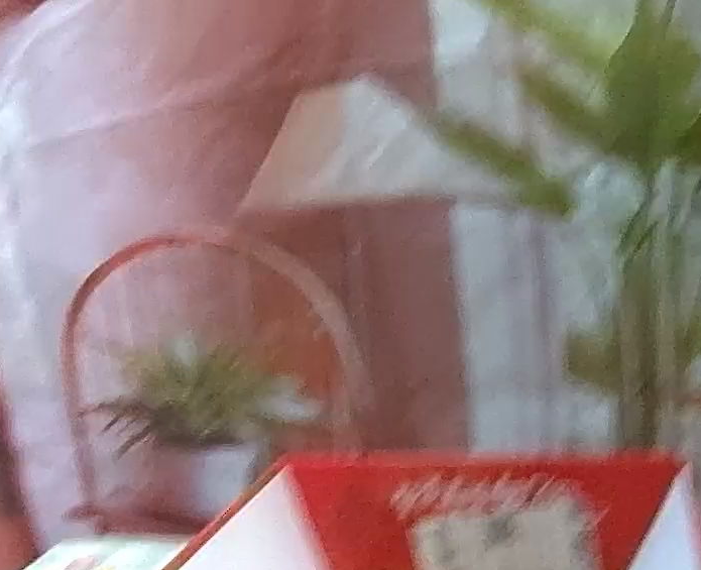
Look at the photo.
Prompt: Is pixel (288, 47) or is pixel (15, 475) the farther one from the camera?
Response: Pixel (15, 475)

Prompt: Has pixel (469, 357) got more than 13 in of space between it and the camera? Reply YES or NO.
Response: YES

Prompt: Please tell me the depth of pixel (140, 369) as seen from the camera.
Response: 35 in

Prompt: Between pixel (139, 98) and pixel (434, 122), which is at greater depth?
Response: Pixel (139, 98)

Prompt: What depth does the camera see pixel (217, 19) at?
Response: 31 in

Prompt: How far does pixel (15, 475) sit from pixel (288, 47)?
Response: 28 in

